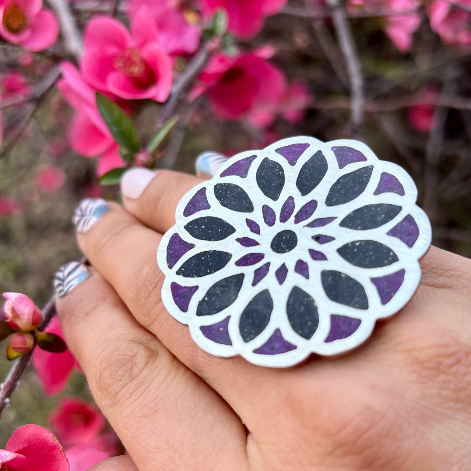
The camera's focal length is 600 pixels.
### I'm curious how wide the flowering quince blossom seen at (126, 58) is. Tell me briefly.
roughly 3.3 cm

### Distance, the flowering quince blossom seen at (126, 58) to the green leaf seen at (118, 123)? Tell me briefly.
About 2.9 cm apart.

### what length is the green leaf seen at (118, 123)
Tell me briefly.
2.2 cm end to end.

